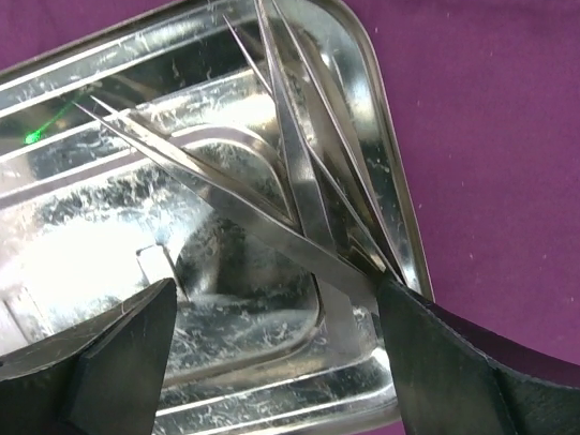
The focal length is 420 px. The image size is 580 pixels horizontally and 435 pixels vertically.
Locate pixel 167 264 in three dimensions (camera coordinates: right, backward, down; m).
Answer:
(-0.046, -0.156, 0.017)

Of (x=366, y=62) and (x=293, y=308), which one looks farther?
(x=293, y=308)

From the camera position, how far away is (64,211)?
152mm

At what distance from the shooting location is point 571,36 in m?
0.13

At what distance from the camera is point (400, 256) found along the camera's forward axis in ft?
0.49

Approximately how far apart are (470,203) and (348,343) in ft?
0.22

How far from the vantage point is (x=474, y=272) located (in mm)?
155

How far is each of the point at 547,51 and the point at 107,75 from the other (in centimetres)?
13.9

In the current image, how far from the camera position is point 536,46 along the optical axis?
5.23 inches

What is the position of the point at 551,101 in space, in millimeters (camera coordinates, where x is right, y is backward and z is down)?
(84, -137, -37)

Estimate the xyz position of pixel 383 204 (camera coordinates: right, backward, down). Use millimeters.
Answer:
(32, -144, -4)

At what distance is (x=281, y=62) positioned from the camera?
0.13m

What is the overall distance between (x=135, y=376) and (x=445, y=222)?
0.11 meters

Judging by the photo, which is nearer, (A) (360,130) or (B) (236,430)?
(A) (360,130)

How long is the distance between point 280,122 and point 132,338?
7.9 centimetres

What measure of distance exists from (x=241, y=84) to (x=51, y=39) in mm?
63

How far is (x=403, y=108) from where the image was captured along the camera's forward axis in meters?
0.14

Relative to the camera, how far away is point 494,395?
6.9cm

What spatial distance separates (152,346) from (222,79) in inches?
3.36

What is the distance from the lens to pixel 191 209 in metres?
0.15

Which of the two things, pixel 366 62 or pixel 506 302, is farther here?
pixel 506 302
